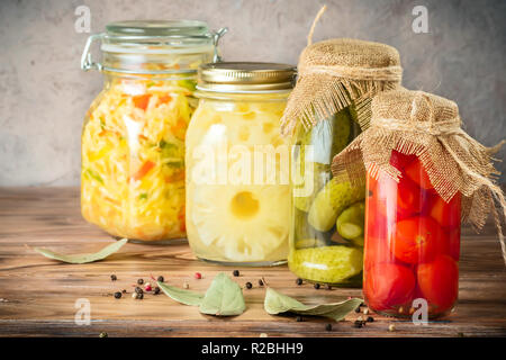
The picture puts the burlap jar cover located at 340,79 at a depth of 32.1 inches.
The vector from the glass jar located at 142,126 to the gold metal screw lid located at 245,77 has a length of 4.4 inches.
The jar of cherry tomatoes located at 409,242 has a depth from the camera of 30.1 inches.
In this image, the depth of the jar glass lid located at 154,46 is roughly 36.4 inches.
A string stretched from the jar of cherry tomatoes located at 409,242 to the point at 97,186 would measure 12.1 inches.
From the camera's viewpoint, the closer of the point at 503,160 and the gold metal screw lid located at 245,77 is the gold metal screw lid located at 245,77.
